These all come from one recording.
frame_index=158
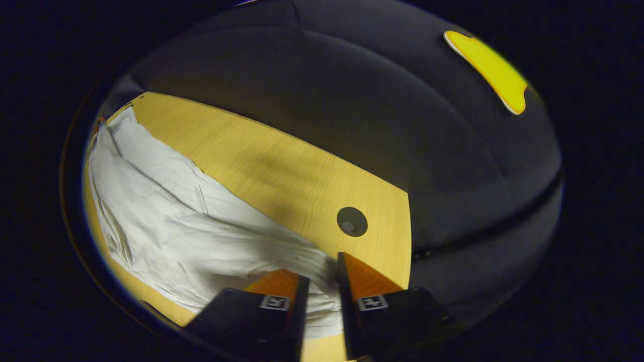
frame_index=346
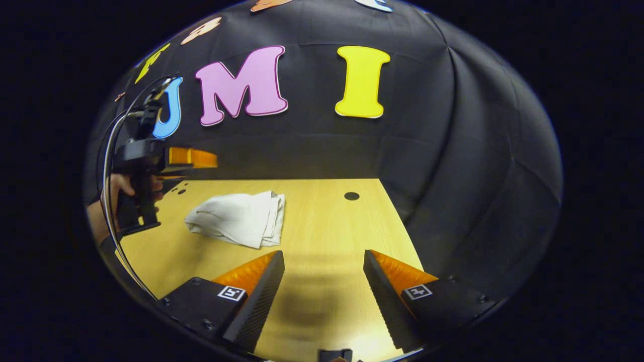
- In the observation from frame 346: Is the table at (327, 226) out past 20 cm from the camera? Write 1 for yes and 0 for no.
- 1
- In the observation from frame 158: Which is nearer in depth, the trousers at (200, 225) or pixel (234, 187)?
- the trousers at (200, 225)
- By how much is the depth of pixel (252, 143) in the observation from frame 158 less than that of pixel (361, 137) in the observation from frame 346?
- 30.2 cm
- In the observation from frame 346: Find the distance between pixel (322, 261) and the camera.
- 34.5 cm
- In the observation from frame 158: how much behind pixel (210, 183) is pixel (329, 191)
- 8.8 cm
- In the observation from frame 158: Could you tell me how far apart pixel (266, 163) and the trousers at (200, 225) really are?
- 15.9 cm
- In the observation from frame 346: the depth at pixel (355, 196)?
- 59.4 cm
